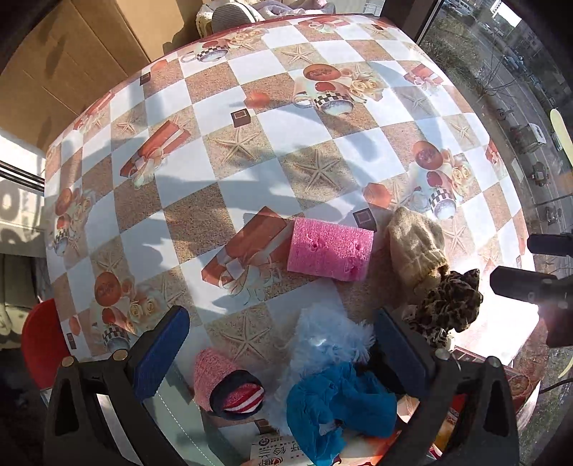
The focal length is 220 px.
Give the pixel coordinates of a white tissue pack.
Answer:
[276,452]

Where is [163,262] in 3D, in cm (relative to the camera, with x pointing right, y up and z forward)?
(-12.0, -1.8, 20.3)

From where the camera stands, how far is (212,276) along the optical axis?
0.20 meters

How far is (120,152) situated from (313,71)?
278mm

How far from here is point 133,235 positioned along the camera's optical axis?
0.675 ft

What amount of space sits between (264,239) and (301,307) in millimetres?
72

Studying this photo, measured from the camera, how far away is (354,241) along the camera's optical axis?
18.0cm

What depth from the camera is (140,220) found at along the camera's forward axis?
0.680ft

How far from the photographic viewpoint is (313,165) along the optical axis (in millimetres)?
212

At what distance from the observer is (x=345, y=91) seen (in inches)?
8.72

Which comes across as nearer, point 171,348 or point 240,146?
point 171,348

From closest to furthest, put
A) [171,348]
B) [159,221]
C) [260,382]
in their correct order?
[171,348]
[260,382]
[159,221]

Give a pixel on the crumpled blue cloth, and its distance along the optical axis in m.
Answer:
[337, 409], 0.138 m

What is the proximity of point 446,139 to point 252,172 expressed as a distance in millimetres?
271

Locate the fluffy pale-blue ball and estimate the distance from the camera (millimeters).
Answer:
(330, 341), 160 millimeters

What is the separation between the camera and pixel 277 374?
0.626 ft

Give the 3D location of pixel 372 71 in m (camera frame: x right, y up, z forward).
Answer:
(0.134, 0.254, 0.227)

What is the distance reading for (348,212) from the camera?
0.679 feet

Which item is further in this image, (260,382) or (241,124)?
(241,124)

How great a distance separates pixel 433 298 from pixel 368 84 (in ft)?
0.90
